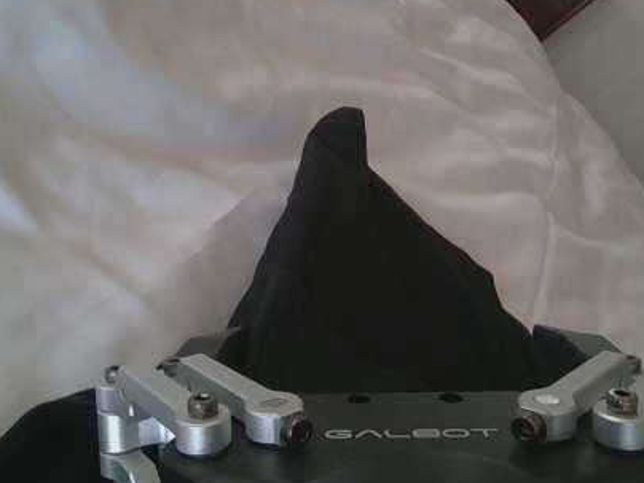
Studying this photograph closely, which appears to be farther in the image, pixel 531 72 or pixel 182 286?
pixel 531 72

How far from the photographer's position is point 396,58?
22.85 inches

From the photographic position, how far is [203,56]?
33.4cm

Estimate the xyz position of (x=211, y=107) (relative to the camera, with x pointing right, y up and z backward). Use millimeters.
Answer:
(-56, 68, -320)

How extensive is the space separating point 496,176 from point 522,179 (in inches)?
2.63

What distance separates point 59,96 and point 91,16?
4.2 centimetres

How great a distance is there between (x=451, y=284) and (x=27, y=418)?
24.7 centimetres

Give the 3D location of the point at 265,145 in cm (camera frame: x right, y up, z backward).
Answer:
(-3.0, 5.2, -34.2)

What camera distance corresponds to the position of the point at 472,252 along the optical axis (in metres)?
0.46

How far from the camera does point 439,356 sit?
1.097 ft

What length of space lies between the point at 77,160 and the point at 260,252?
0.282ft

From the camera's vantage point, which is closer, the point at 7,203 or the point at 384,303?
the point at 7,203

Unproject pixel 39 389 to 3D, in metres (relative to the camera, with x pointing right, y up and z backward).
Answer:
(-0.081, -0.042, -0.189)

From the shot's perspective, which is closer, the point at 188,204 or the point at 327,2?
the point at 188,204

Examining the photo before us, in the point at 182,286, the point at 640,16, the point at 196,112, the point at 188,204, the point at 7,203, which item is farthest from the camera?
the point at 640,16

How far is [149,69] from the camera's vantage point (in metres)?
0.29

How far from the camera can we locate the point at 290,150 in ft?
1.18

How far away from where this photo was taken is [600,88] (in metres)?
3.22

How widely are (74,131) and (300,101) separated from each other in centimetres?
17.4

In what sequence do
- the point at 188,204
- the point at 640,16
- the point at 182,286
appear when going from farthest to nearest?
the point at 640,16 → the point at 188,204 → the point at 182,286

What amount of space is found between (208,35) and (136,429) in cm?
24.6

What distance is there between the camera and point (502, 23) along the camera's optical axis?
3.726 feet

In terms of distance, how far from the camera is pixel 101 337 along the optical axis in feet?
0.70
